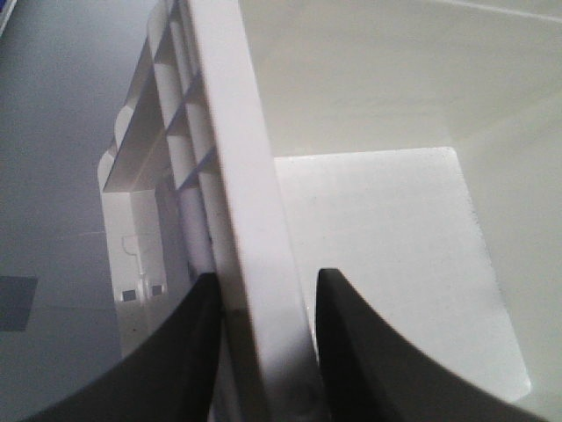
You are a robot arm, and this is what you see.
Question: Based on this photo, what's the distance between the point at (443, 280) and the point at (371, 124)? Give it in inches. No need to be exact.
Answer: It's about 7 inches.

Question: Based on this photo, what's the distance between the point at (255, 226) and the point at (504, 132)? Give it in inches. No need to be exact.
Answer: It's about 16 inches.

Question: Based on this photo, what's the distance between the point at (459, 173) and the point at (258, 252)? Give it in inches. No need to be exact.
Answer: It's about 17 inches.

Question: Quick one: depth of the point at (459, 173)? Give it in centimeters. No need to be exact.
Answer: Roughly 48 centimeters from the viewpoint.

